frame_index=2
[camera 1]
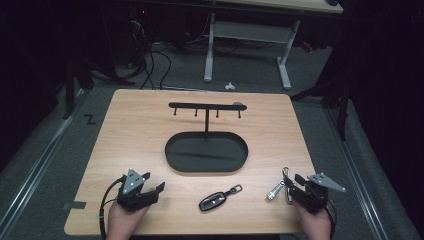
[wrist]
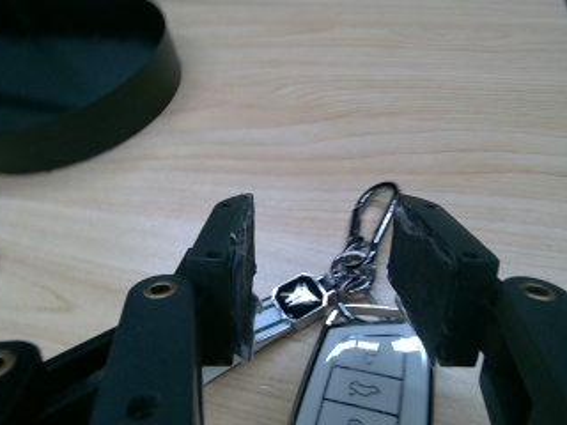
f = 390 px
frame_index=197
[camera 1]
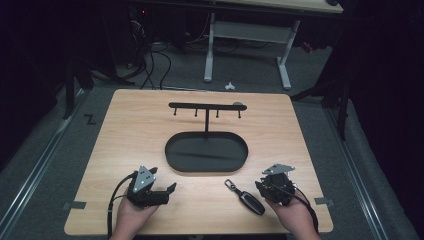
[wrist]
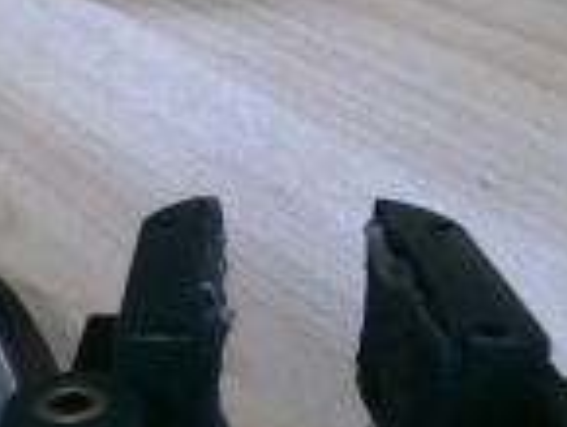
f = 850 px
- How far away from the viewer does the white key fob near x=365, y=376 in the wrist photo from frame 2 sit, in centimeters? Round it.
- I'd estimate 11cm.
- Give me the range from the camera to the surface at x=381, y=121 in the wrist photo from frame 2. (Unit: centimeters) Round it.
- About 21cm from the camera.
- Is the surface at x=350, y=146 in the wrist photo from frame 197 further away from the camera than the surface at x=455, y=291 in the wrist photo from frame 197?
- yes
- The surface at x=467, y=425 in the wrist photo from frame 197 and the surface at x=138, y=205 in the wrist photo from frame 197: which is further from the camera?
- It's the surface at x=138, y=205 in the wrist photo from frame 197.
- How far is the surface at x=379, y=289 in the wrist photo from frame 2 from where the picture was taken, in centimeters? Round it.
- Depth: 15cm.
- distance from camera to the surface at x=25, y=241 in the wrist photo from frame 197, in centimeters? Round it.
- The depth is 15cm.
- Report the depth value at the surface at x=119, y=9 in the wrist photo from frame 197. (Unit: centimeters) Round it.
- Depth: 17cm.
